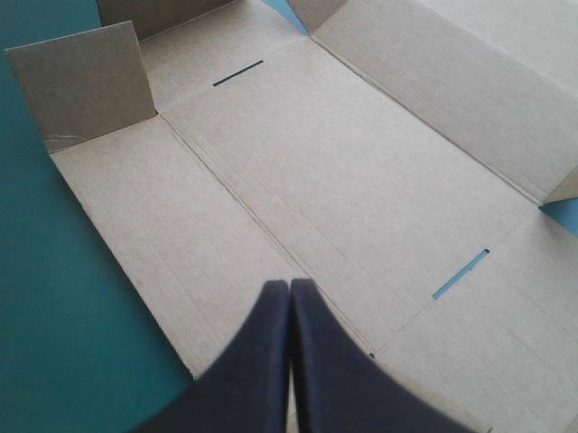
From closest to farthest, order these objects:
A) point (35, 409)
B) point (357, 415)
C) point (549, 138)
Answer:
1. point (357, 415)
2. point (35, 409)
3. point (549, 138)

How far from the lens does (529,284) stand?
0.31 m

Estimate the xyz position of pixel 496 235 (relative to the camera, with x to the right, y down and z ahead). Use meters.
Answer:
(0.157, 0.031, 0.335)

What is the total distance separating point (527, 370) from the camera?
0.28 metres

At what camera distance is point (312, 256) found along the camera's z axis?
325 millimetres

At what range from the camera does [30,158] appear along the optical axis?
0.38 metres

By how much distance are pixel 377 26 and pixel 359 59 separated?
0.05m

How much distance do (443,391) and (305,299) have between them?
21.6cm

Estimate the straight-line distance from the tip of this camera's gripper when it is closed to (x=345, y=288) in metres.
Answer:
0.20

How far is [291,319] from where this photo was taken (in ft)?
0.32

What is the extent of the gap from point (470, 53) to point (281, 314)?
0.40 metres

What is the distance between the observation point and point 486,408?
26.8cm

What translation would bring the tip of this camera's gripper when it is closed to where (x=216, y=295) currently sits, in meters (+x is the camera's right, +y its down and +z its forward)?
(-0.049, 0.038, 0.187)

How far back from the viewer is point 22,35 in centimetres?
47.4

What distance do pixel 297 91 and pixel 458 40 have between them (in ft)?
0.53

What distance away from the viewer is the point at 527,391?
0.27 meters

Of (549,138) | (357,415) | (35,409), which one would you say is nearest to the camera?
(357,415)

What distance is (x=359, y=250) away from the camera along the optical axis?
32.8cm

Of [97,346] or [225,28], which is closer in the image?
[97,346]

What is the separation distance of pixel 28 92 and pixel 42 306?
161 millimetres

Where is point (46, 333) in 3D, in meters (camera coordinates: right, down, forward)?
(-0.156, 0.091, 0.294)

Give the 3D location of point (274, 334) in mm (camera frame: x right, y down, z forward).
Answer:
(-2, 28, 88)

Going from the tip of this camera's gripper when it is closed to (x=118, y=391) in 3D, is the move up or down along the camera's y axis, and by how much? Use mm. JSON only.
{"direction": "down", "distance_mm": 89}

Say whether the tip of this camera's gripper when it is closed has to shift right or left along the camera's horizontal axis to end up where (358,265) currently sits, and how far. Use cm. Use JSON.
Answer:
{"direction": "right", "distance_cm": 5.0}

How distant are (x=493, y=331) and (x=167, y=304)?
216 millimetres

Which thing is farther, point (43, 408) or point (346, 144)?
point (346, 144)

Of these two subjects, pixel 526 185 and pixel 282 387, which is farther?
pixel 526 185
